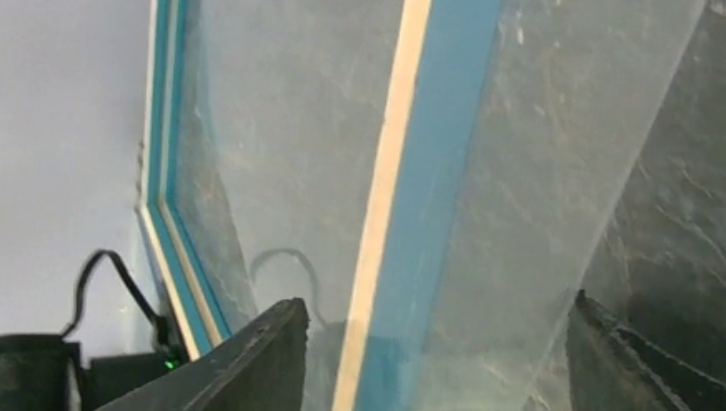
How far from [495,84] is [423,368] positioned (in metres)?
0.090

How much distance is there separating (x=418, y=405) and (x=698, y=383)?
140 mm

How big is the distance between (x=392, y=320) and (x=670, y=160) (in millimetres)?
103

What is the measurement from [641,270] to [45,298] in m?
0.779

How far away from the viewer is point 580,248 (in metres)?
0.155

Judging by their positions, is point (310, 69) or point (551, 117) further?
point (310, 69)

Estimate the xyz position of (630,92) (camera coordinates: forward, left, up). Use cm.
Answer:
(14.1, -5.4, 2.3)

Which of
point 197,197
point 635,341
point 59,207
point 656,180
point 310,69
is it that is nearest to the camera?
point 635,341

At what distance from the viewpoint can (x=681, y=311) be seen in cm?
12.8

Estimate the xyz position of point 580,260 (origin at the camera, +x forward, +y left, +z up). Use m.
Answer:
(0.155, -0.048, -0.012)

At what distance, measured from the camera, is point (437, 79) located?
0.606ft

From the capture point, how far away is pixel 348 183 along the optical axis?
10.72 inches

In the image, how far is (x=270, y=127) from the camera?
1.185 feet

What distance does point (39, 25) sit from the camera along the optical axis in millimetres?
670

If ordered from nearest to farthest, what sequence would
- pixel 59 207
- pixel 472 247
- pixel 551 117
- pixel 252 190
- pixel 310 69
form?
pixel 551 117 < pixel 472 247 < pixel 310 69 < pixel 252 190 < pixel 59 207

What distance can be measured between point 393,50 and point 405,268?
0.077 m

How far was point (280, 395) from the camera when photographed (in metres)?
0.123

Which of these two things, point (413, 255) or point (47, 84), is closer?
point (413, 255)

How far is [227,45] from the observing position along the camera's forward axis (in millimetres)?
437

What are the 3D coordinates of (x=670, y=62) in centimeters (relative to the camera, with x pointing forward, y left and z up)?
(13.1, -5.8, 2.7)

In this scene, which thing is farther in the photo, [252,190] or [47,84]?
[47,84]

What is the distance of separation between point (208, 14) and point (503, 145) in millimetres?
341

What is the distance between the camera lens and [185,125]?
0.557 m
